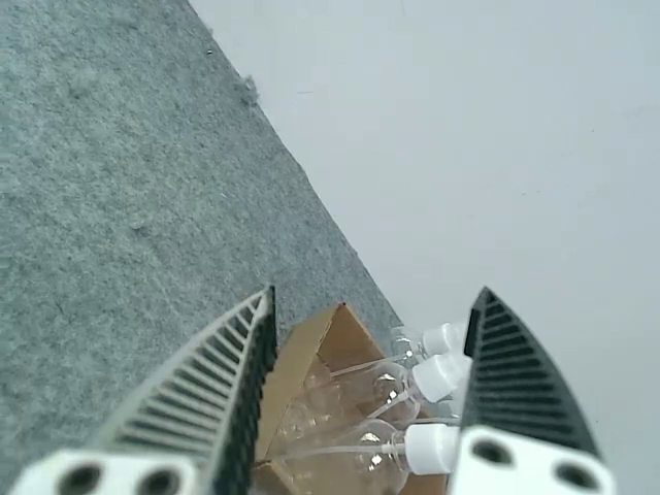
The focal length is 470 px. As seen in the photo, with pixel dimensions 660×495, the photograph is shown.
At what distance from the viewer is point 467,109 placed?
42.1 centimetres

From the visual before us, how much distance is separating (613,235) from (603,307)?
0.07 metres

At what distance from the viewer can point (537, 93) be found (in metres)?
0.39

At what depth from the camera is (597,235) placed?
1.356 feet

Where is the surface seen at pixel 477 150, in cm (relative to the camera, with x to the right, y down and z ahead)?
(14.2, -8.8, 43.1)

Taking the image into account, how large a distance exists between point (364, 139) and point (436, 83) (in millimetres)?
88

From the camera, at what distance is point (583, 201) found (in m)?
0.41

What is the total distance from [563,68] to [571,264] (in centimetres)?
17.3

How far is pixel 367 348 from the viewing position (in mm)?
361

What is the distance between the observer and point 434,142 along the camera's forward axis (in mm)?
445

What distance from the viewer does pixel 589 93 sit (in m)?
0.38

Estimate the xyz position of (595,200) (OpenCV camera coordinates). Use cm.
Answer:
(23.5, -3.9, 40.5)

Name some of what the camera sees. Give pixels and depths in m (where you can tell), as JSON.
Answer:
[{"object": "pale wall", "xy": [464, 124], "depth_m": 0.427}, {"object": "box", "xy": [315, 350]}]

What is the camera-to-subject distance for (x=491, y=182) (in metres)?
0.44

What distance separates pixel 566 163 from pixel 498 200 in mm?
64
